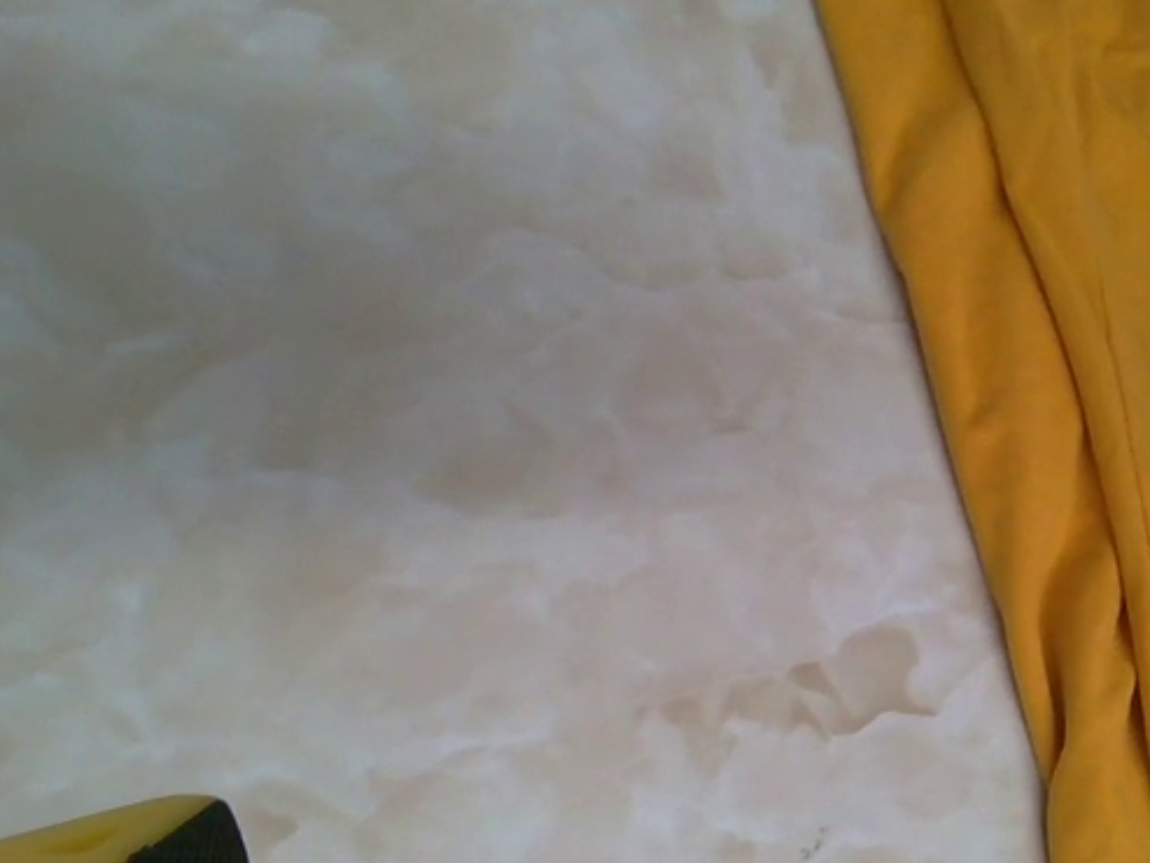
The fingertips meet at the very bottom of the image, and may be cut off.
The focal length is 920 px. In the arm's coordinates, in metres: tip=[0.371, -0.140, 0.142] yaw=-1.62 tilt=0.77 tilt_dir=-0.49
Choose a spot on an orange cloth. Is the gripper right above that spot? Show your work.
Orange cloth: pixel (1071, 113)
Where the gripper would land: (482, 783)
Gap right in the picture ≈ 0.173 m
Gap up in the picture ≈ 0.207 m
Picture right, in the arm's axes = (cos(yaw), sin(yaw)) = (cos(-1.62), sin(-1.62)) = (-0.049, -0.999)
Picture up, in the arm's axes = (-sin(yaw), cos(yaw)) = (0.999, -0.049)
Move = gap right · picture right + gap up · picture up = 0.173 · (-0.049, -0.999) + 0.207 · (0.999, -0.049) = (0.198, -0.183) m
Target = tip + move = (0.371, -0.140) + (0.198, -0.183) = (0.569, -0.323) m
Distance to move = √(0.198² + (-0.183)²) = 0.270 m
Lined up (within 0.02 m)? 0.270 ≥ 0.02, so no
